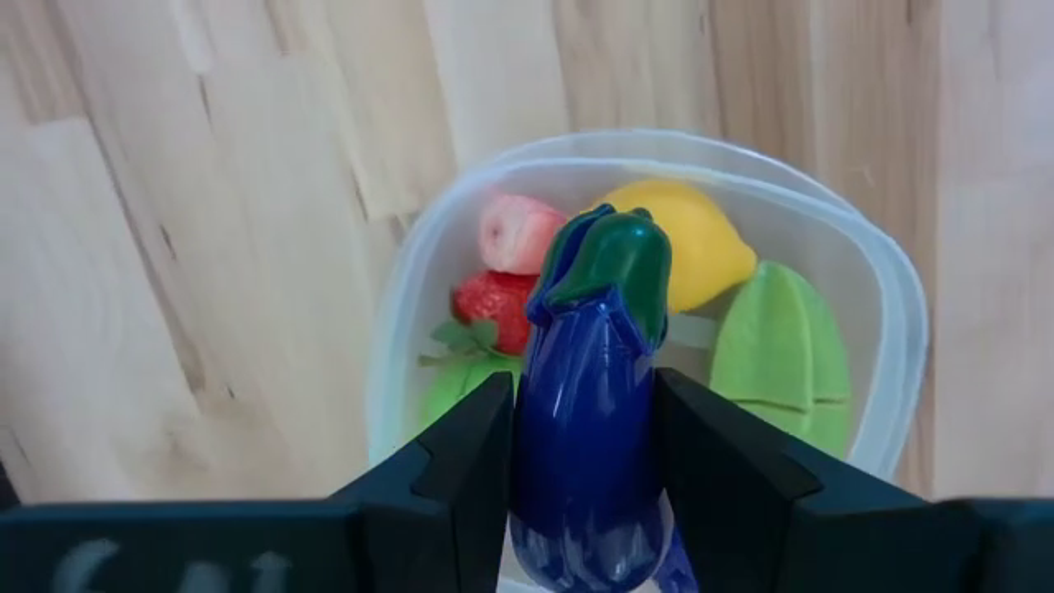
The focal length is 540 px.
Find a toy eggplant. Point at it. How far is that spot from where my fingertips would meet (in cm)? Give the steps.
Where the fingertips would meet: at (581, 395), depth ≈ 11.0 cm
Toy eggplant: at (590, 524), depth ≈ 9.1 cm
Forward = object depth - fingertip depth = 9.1 - 11.0 = -1.9 cm
Right of the fingertips ≈ 0.0 cm
Down from the fingertips ≈ 1.9 cm
Straight-line distance = √(forward² + right² + down²) = √((-1.9)² + 0.0² + 1.9²) = 2.7 cm
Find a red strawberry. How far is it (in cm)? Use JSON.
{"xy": [491, 295], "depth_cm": 17.7}
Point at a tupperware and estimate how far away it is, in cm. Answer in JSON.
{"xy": [796, 205], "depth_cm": 16.1}
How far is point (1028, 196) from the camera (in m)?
0.20
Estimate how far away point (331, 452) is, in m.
0.23
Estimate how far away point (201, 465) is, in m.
0.23
